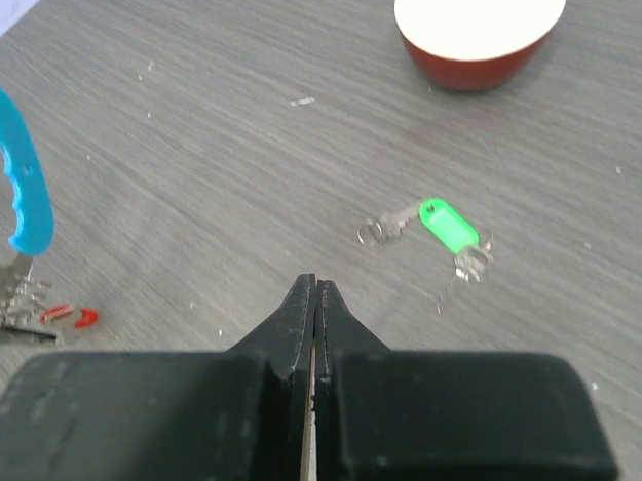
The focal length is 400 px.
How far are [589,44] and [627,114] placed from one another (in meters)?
0.072

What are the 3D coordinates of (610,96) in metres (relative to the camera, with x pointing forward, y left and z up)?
(0.303, -0.221, 0.110)

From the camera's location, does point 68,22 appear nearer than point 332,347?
No

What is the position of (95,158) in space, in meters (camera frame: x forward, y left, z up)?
(0.395, 0.223, 0.081)

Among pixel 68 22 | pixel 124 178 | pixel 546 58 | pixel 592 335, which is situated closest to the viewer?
pixel 592 335

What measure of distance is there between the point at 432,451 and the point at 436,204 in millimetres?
278

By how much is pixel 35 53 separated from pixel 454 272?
1.770ft

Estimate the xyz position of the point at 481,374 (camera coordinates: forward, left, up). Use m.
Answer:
(0.033, -0.013, -0.011)

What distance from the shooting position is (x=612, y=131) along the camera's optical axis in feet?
0.961

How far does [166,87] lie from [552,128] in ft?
1.175

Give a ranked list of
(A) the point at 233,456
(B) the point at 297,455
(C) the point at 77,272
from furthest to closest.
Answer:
(C) the point at 77,272, (B) the point at 297,455, (A) the point at 233,456

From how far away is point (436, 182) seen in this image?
309 mm

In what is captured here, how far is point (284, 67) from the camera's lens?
15.21 inches

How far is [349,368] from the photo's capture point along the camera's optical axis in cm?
3.5

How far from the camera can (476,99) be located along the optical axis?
32.7 centimetres

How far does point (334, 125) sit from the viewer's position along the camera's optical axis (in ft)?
1.142

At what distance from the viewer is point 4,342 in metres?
0.246

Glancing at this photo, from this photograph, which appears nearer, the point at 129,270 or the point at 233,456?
the point at 233,456

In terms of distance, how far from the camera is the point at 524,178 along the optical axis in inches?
11.58

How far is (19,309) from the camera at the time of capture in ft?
0.820

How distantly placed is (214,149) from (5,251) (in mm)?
221

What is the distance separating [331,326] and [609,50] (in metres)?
0.362

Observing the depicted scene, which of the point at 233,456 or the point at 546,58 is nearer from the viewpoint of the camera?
the point at 233,456
